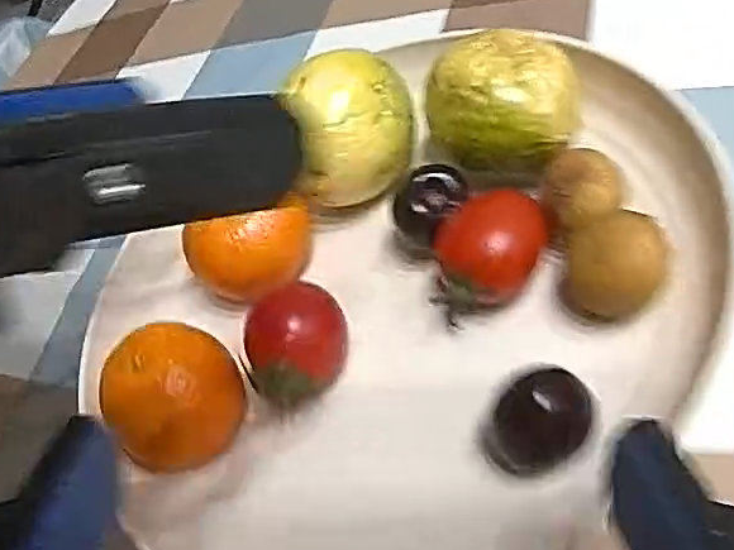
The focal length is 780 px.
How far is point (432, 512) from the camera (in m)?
0.189
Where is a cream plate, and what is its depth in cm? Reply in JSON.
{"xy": [360, 511], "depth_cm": 19.7}
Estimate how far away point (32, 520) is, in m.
0.087
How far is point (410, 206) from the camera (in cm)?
23.7
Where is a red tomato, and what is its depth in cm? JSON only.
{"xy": [296, 334], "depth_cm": 21.1}
